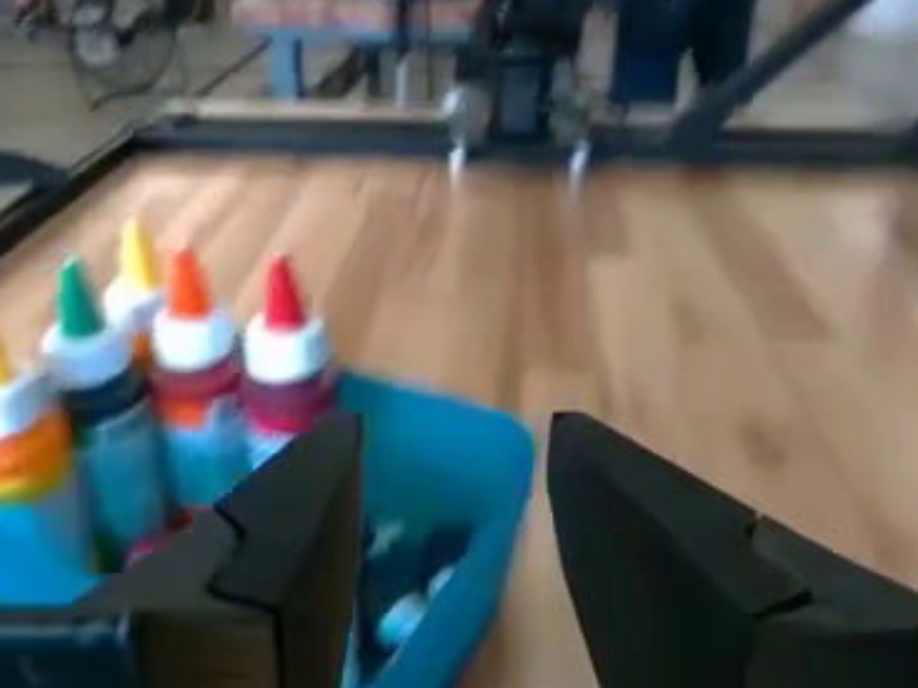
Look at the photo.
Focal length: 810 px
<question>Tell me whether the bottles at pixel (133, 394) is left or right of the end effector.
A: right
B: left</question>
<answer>B</answer>
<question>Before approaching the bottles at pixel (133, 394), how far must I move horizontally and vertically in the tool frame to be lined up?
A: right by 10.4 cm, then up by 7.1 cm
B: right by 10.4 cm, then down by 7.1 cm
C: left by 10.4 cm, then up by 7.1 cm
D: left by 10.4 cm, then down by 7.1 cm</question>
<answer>D</answer>
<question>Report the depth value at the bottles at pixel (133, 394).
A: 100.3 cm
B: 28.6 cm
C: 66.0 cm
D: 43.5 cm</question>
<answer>B</answer>
